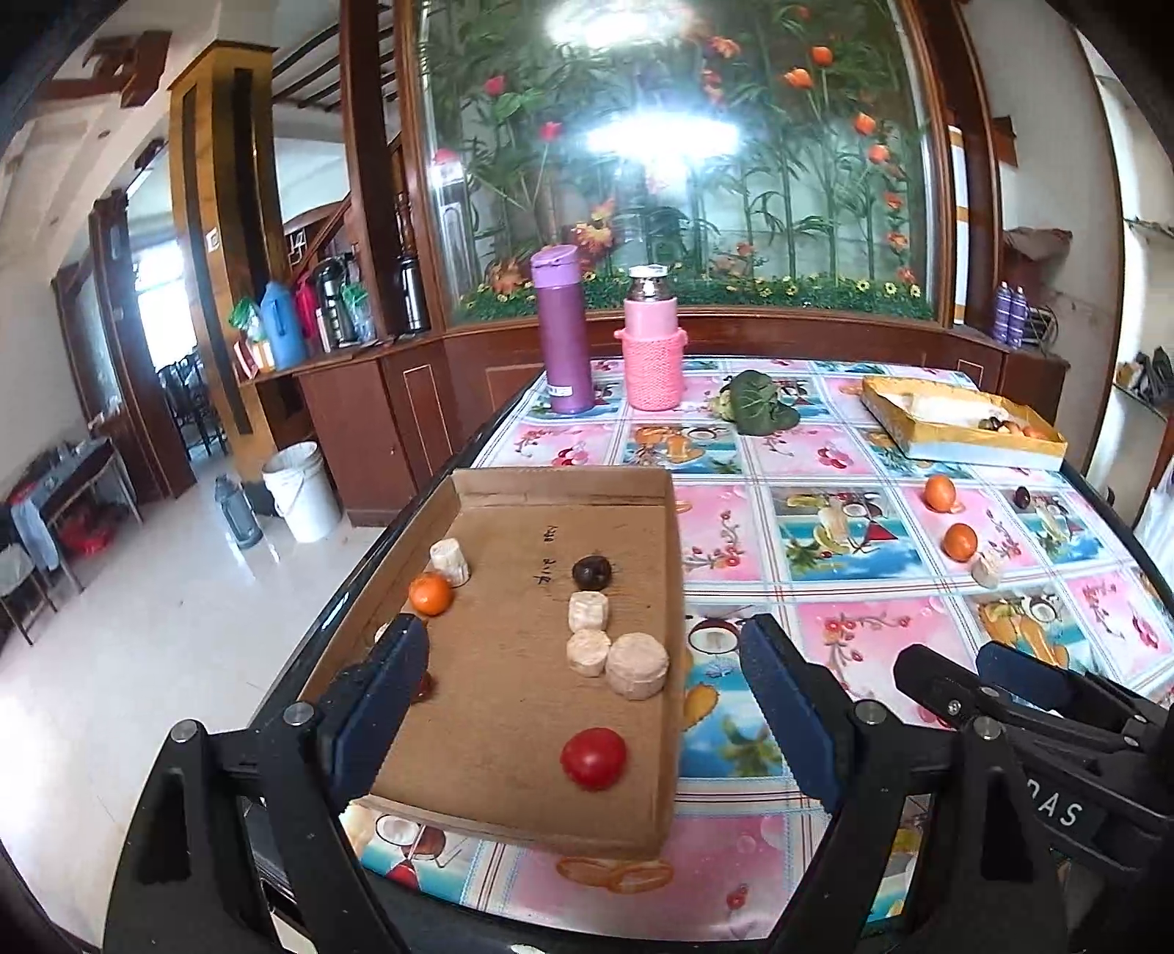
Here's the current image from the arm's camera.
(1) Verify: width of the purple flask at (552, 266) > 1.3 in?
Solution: yes
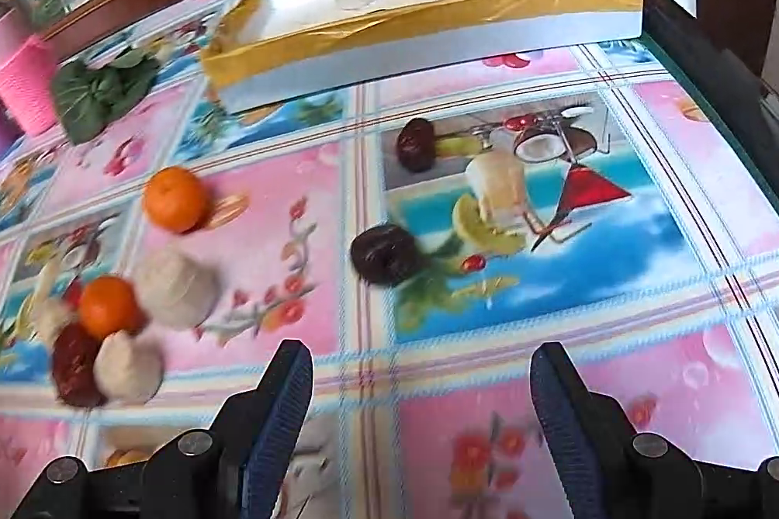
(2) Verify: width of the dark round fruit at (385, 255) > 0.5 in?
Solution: yes
